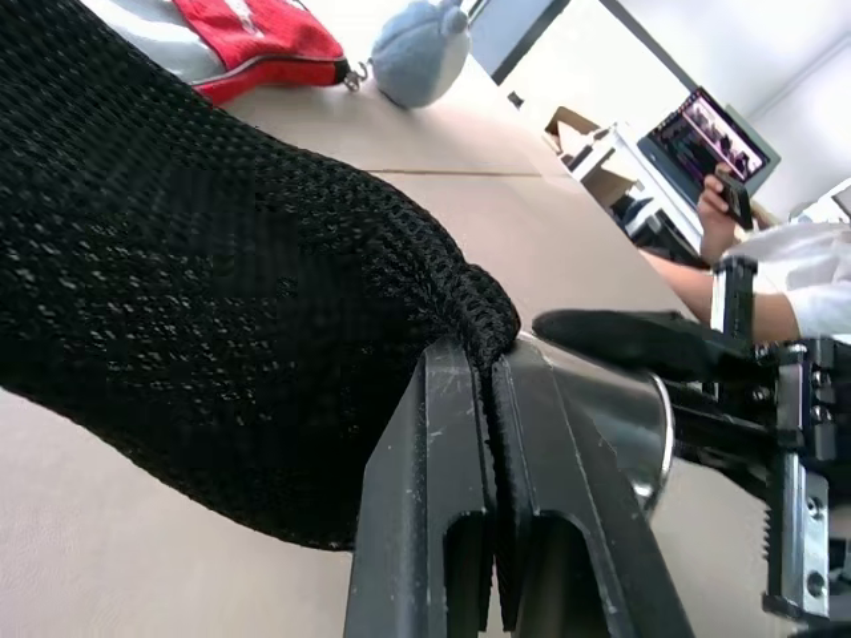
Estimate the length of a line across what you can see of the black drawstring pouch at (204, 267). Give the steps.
Physical size ≈ 7.8 cm
Edges: (103, 439), (279, 142)
Apparent size = √((279 − 103)² + (439 − 142)²) = 345 px
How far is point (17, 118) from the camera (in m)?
0.101
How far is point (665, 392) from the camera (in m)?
0.130
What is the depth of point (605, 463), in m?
0.064
